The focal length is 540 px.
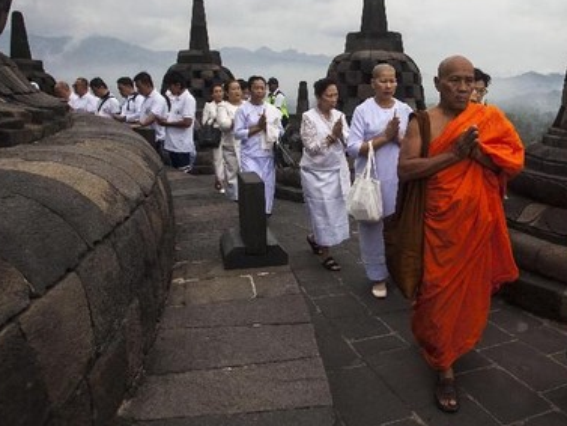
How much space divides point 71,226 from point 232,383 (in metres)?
1.08

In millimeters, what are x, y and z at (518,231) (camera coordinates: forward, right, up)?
(4750, 2189, -168)

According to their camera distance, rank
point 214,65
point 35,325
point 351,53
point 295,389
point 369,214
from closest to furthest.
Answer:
1. point 35,325
2. point 295,389
3. point 369,214
4. point 351,53
5. point 214,65

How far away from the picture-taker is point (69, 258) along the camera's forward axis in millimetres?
2160

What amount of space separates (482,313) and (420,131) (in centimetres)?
116

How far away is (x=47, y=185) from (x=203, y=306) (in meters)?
1.63

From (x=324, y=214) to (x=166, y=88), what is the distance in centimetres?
1075

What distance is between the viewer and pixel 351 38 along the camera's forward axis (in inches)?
407

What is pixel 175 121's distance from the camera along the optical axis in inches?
401

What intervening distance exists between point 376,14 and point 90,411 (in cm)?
956

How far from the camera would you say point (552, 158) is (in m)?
4.63

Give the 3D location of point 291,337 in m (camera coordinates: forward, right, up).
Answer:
(3.21, 0.05, -0.74)

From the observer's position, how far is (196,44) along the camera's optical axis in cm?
1527

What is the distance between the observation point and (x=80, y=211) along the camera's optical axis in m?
2.46

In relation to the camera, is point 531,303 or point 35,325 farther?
point 531,303

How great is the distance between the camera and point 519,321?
4097 mm

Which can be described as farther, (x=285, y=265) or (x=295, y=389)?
(x=285, y=265)

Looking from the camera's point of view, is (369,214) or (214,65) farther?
(214,65)

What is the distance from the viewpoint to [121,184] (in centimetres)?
326

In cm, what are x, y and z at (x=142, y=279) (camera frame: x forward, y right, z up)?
(307, -76, -36)

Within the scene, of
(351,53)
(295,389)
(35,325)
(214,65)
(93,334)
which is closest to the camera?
(35,325)

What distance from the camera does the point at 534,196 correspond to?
4.76 meters

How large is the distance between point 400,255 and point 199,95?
1228cm
